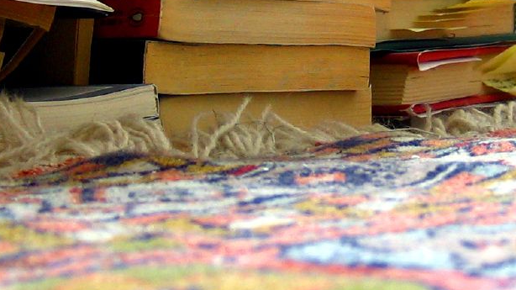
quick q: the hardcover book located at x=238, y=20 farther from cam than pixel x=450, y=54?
No.
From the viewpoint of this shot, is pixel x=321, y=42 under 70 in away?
Yes.
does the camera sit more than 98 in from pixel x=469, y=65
No.
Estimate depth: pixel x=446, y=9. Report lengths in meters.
1.060 m.
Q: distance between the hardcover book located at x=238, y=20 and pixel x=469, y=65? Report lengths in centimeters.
24.0 cm.
